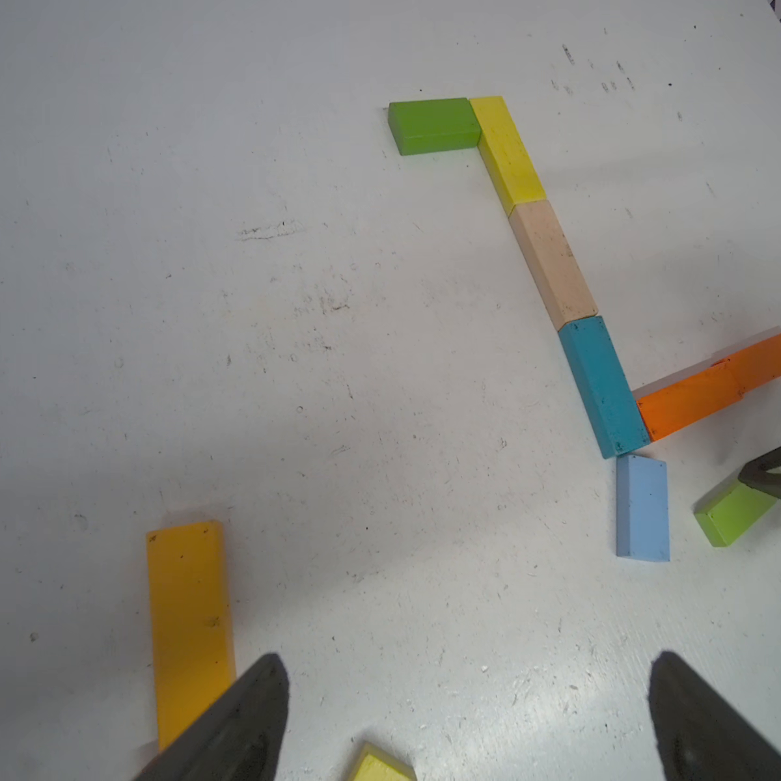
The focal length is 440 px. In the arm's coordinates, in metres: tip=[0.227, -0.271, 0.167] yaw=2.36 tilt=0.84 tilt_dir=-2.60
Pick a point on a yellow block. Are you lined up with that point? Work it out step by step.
Yellow block: at (192, 630)
Where the gripper would land if lowered straight down: (373, 616)
Gap right in the image ≈ -0.083 m
Gap up in the image ≈ -0.004 m
Image right, in the arm's axes = (cos(yaw), sin(yaw)) = (cos(2.36), sin(2.36)) = (-0.710, 0.704)
Image up, in the arm's axes = (-sin(yaw), cos(yaw)) = (-0.704, -0.710)
Move = gap right * image right + gap up * image up = -0.083 * (-0.710, 0.704) + (-0.004) * (-0.704, -0.710) = (0.062, -0.056) m
Target = tip + move = (0.227, -0.271) + (0.062, -0.056) = (0.289, -0.327) m
Distance to move = sqrt(0.062^2 + (-0.056)^2) = 0.084 m
Lined up (within 0.02 m)? 0.084 >= 0.02, so no
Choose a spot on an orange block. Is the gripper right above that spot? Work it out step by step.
Orange block: at (679, 405)
Where the gripper would land if lowered straight down: (373, 616)
Gap right in the image ≈ 0.203 m
Gap up in the image ≈ 0.124 m
Image right, in the arm's axes = (cos(yaw), sin(yaw)) = (cos(2.36), sin(2.36)) = (-0.710, 0.704)
Image up, in the arm's axes = (-sin(yaw), cos(yaw)) = (-0.704, -0.710)
Move = gap right * image right + gap up * image up = 0.203 * (-0.710, 0.704) + 0.124 * (-0.704, -0.710) = (-0.231, 0.055) m
Target = tip + move = (0.227, -0.271) + (-0.231, 0.055) = (-0.004, -0.216) m
Distance to move = sqrt((-0.231)^2 + 0.055^2) = 0.237 m
Lined up (within 0.02 m)? 0.237 >= 0.02, so no
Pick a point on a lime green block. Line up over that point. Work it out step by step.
Lime green block: at (731, 513)
Where the gripper would land if lowered straight down: (373, 616)
Gap right in the image ≈ 0.231 m
Gap up in the image ≈ 0.055 m
Image right, in the arm's axes = (cos(yaw), sin(yaw)) = (cos(2.36), sin(2.36)) = (-0.710, 0.704)
Image up, in the arm's axes = (-sin(yaw), cos(yaw)) = (-0.704, -0.710)
Move = gap right * image right + gap up * image up = 0.231 * (-0.710, 0.704) + 0.055 * (-0.704, -0.710) = (-0.203, 0.124) m
Target = tip + move = (0.227, -0.271) + (-0.203, 0.124) = (0.024, -0.147) m
Distance to move = sqrt((-0.203)^2 + 0.124^2) = 0.238 m
Already lined up (within 0.02 m)? 0.238 >= 0.02, so no
